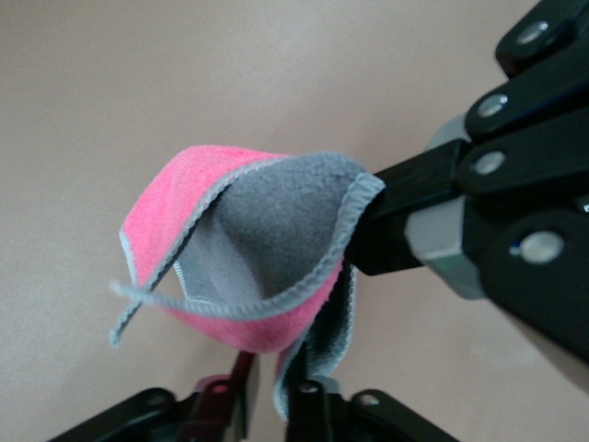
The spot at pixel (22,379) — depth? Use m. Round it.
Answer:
Depth: 0.31 m.
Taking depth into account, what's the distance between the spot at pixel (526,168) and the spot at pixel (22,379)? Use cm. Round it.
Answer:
About 40 cm apart.
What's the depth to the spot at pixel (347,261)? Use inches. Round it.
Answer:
The spot at pixel (347,261) sits about 5 in away.
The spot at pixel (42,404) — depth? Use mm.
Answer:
I'd estimate 313 mm.
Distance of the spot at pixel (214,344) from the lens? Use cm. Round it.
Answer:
Around 38 cm.
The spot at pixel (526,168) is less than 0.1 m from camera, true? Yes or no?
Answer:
yes
